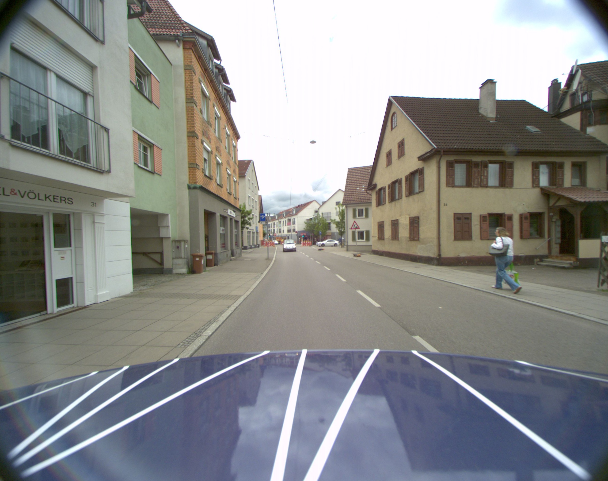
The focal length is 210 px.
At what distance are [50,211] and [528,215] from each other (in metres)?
18.1

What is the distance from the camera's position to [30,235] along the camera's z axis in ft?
18.9

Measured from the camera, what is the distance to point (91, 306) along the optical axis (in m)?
5.17

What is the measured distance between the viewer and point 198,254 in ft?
33.3

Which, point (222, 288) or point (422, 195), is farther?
point (422, 195)

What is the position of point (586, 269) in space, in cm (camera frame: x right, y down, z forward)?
(1337, 127, 1015)

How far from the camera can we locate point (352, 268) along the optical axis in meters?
11.6

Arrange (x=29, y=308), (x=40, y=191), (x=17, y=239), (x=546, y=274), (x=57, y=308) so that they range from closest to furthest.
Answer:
(x=40, y=191) < (x=57, y=308) < (x=29, y=308) < (x=17, y=239) < (x=546, y=274)

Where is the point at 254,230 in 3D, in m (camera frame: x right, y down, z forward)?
(-8.73, -2.17, 36.87)

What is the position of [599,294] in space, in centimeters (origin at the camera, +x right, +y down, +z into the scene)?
(801, 140, 582)

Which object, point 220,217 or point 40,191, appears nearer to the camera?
point 40,191

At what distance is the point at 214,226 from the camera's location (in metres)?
12.7

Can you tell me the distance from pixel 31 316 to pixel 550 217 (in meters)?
20.4

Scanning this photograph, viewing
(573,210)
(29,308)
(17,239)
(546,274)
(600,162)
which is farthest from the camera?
(600,162)

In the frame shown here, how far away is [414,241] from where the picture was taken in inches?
496

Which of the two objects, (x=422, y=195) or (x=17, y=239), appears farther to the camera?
(x=422, y=195)

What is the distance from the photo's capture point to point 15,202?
386 centimetres

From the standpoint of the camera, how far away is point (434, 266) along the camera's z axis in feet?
35.8

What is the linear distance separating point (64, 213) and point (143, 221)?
17.6 feet

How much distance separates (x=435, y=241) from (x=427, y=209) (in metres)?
1.75

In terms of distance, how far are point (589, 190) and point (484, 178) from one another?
570 cm

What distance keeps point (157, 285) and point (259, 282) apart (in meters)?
3.75

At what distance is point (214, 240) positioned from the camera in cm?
1273
